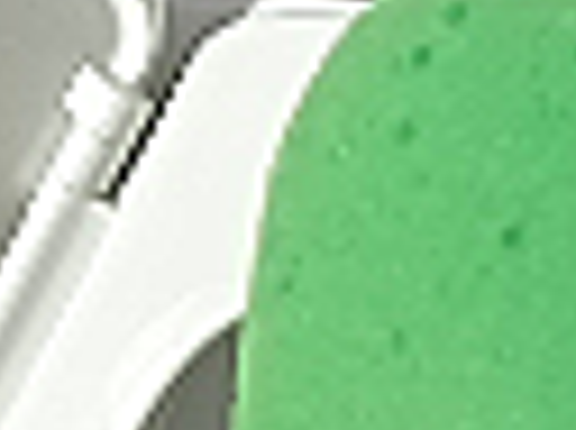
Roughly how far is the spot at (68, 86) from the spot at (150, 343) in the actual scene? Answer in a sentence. The distance from the spot at (68, 86) to the spot at (150, 343) is 10.0cm.
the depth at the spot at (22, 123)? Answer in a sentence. From where the picture was taken, the spot at (22, 123) is about 32.3cm away.
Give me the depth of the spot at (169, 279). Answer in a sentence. The distance between the lens and the spot at (169, 279) is 30.0cm.
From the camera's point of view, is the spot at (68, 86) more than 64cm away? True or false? false
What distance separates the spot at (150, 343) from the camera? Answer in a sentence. The camera is separated from the spot at (150, 343) by 30.3cm.
